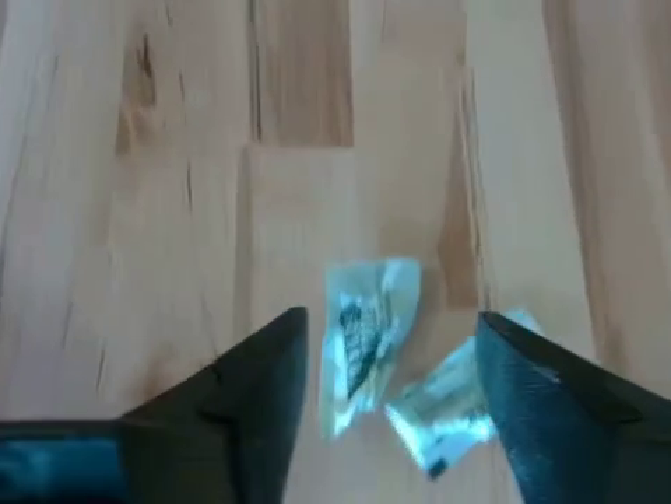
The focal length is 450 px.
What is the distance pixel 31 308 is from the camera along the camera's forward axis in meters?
0.154

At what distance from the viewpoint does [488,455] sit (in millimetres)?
151

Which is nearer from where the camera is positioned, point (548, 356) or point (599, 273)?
point (548, 356)

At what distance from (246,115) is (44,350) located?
0.352 ft

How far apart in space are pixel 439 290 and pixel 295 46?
0.113 meters

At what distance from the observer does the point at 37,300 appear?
0.508ft

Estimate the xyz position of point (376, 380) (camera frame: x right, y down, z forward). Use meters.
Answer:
(0.014, 0.043, 0.151)

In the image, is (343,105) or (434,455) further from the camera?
(343,105)

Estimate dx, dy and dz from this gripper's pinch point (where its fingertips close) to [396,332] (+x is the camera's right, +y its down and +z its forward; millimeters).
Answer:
(5, 8, 47)

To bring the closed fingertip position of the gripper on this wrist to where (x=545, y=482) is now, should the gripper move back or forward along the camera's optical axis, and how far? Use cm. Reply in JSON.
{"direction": "back", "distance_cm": 3.3}

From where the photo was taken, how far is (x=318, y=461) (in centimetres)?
14.8

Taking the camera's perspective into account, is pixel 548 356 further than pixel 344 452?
No

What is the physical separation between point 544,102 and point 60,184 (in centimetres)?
19.1

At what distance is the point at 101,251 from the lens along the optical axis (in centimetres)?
16.0

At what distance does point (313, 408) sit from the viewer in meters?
0.152

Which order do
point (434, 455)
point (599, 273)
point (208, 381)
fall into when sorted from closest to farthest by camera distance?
point (208, 381) → point (434, 455) → point (599, 273)

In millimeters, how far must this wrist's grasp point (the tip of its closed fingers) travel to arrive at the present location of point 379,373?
48

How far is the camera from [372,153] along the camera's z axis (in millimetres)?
176

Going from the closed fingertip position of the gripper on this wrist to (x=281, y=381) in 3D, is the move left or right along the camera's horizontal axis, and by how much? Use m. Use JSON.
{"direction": "left", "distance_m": 0.025}

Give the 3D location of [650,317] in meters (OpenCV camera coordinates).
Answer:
(0.121, 0.025, 0.166)

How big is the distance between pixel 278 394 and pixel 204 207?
101mm

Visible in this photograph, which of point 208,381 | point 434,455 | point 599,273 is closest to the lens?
point 208,381

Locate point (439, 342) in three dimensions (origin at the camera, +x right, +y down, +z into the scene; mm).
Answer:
(37, 32, 159)

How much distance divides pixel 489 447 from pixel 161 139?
0.161 meters

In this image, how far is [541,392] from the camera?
7.7cm

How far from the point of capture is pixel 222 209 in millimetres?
167
